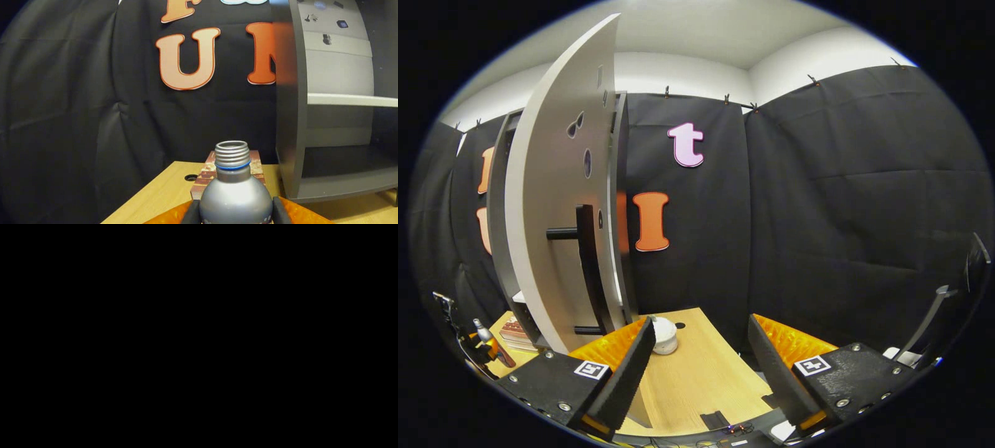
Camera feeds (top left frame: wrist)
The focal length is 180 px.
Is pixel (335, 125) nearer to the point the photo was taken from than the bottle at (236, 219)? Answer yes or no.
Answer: no
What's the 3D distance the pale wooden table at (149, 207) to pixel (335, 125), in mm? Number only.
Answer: 630
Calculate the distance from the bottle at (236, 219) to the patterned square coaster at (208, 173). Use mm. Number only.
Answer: 319
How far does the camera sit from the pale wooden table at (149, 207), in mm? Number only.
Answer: 422
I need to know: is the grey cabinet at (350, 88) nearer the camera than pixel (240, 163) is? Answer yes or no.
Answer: no
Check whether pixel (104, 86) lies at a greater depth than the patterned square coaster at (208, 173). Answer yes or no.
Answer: yes
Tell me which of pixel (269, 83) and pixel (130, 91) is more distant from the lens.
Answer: pixel (130, 91)
